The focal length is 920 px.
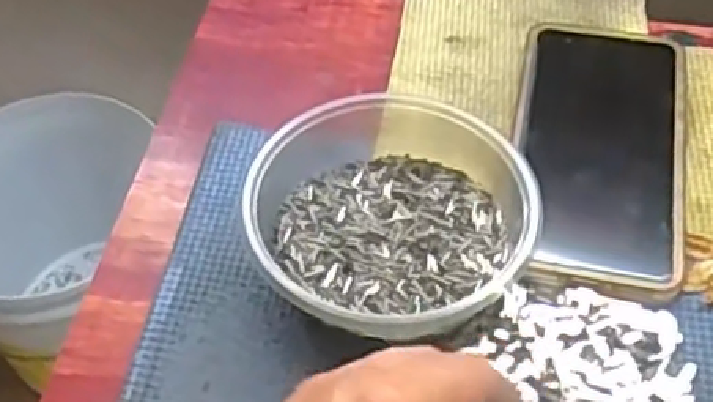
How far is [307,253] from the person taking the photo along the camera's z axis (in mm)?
375

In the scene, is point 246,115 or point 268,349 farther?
point 246,115

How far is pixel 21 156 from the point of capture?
3.379 ft

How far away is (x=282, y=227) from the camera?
0.39 m

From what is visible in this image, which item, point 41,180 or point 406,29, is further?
point 41,180

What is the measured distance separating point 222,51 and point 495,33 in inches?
5.83

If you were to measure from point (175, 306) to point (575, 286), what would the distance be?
16.7 cm

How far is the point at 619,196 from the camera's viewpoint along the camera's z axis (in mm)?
412

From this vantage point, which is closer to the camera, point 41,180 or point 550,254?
point 550,254

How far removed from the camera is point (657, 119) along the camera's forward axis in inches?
17.36

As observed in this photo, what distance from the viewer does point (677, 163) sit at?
428 mm

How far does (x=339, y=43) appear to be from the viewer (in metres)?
0.51

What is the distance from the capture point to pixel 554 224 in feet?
1.31

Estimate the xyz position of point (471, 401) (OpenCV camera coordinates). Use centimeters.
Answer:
(3.5, 6.0, 28.3)

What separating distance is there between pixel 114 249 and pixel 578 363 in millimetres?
207

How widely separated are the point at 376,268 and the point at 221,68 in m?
0.18

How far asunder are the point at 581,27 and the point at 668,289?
6.56 inches

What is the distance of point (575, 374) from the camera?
0.36 m

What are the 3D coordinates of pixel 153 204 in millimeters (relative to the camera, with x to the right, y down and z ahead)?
(-97, 2, 434)

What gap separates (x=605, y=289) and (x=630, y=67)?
0.431 feet

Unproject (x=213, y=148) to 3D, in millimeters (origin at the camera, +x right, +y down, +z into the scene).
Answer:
(-70, -25, 446)

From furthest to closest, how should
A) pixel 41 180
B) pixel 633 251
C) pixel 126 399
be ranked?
pixel 41 180
pixel 633 251
pixel 126 399

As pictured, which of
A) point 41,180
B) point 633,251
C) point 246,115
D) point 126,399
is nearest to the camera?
point 126,399
